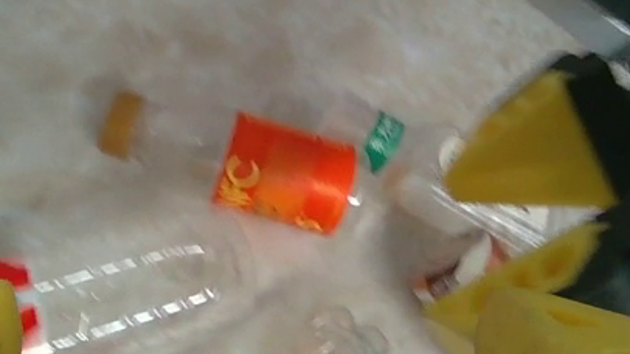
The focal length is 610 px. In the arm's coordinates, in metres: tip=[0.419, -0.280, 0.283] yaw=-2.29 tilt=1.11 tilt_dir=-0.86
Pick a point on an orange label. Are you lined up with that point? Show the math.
Orange label: pixel (286, 173)
Going straight down, the gripper lands: below the picture
Offset right in the picture ≈ 0.080 m
Offset up in the picture ≈ 0.142 m
Picture right, in the arm's axes = (cos(yaw), sin(yaw)) = (cos(-2.29), sin(-2.29)) = (-0.659, -0.752)
Picture up, in the arm's axes = (-sin(yaw), cos(yaw)) = (0.752, -0.659)
Move = offset right × picture right + offset up × picture up = 0.080 × (-0.659, -0.752) + 0.142 × (0.752, -0.659) = (0.054, -0.154) m
New position = tip + move = (0.419, -0.280) + (0.054, -0.154) = (0.473, -0.434) m
Distance to move = √(0.054² + (-0.154)²) = 0.163 m
Lined up (within 0.02 m)? 0.163 ≥ 0.02, so no
